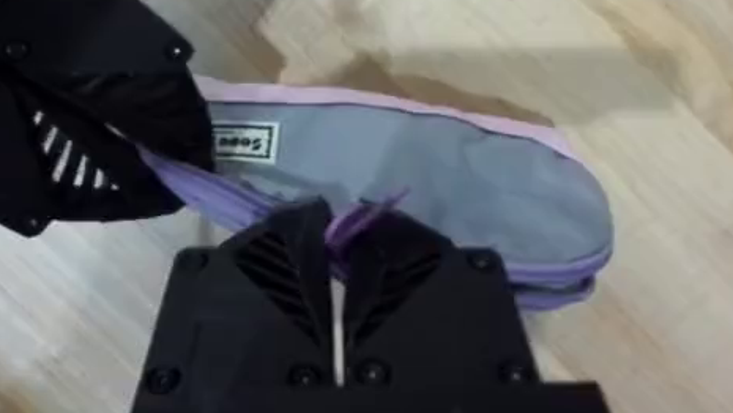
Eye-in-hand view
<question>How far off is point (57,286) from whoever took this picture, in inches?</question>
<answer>Somewhere near 13.1 inches.</answer>
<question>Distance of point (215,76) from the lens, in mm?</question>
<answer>299 millimeters from the camera.</answer>
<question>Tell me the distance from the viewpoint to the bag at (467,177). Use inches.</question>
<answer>Approximately 9.3 inches.</answer>
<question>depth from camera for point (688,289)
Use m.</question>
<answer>Estimated at 0.317 meters.</answer>
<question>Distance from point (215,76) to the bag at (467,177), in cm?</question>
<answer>14.8 centimeters</answer>
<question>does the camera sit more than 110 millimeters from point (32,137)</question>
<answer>Yes.</answer>
